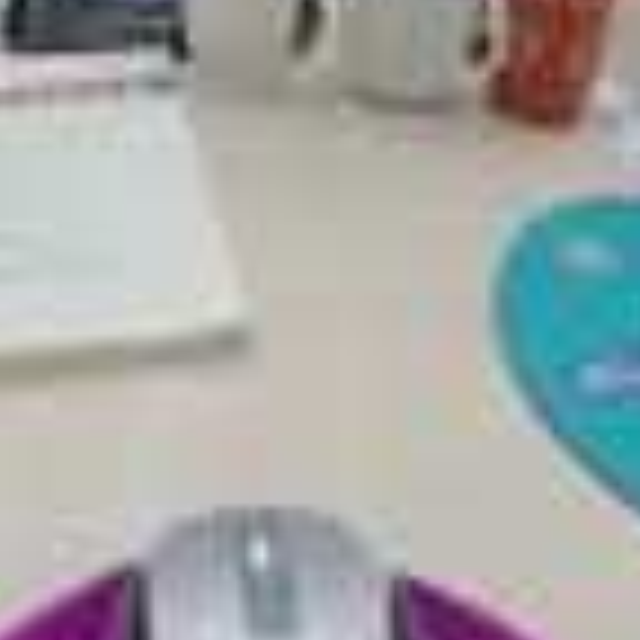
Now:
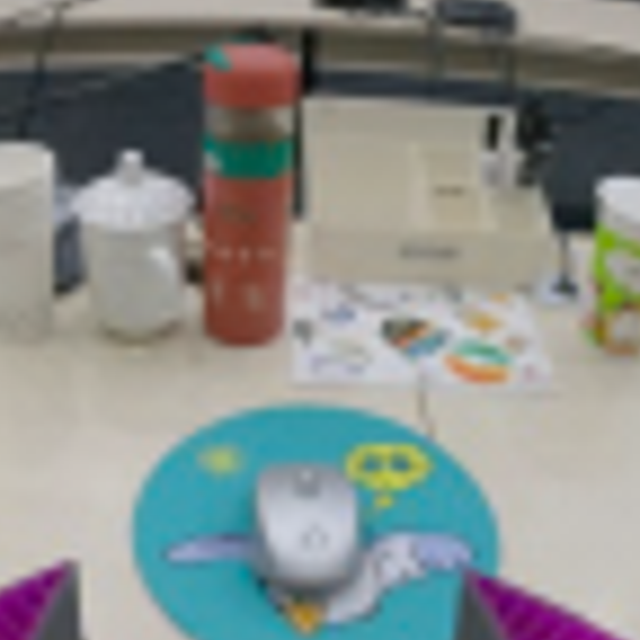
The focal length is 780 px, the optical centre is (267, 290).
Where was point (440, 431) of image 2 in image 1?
out of view
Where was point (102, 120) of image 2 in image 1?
out of view
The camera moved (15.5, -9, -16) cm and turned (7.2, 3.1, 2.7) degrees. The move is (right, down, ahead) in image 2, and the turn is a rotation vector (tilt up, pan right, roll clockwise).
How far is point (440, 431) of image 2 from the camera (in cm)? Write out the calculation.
Match in image 1: out of view, so can't triangulate
Depth by eye ≈ 53.2 cm
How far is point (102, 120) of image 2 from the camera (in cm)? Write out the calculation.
Match in image 1: out of view, so can't triangulate
Depth by eye ≈ 202.0 cm
